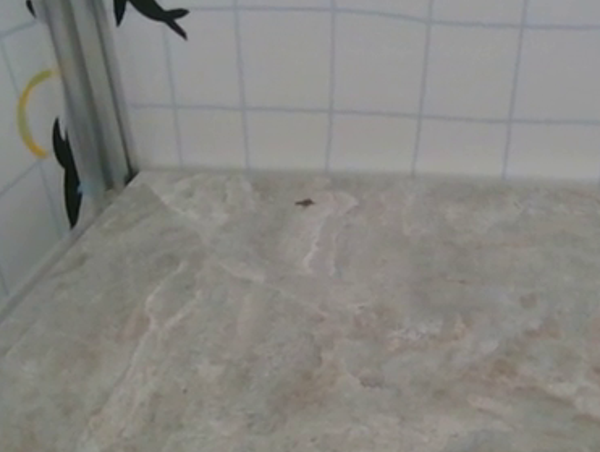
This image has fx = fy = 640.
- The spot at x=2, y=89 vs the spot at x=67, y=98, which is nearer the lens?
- The spot at x=2, y=89
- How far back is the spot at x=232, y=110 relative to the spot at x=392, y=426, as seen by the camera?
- Approximately 27.1 centimeters
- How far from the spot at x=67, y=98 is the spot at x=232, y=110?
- Approximately 13.0 centimeters
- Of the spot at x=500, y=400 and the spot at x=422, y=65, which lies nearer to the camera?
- The spot at x=500, y=400
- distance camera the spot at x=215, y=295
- Approximately 37.7 centimeters
